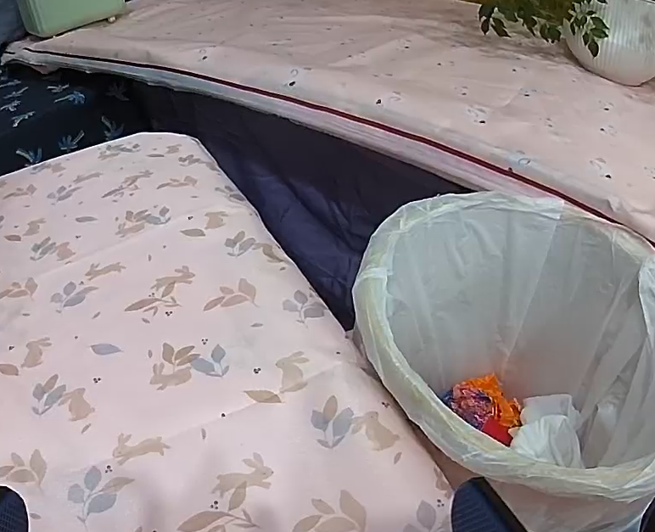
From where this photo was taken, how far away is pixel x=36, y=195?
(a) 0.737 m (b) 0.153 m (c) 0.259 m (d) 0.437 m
(d) 0.437 m
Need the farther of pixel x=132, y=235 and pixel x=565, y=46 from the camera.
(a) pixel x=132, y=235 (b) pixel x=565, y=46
(b) pixel x=565, y=46
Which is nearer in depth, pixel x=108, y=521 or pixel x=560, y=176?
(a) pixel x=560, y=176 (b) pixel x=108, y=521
(b) pixel x=108, y=521
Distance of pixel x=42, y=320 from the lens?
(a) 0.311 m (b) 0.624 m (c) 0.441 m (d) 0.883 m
(a) 0.311 m
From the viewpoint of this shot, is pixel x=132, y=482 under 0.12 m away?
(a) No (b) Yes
(a) No
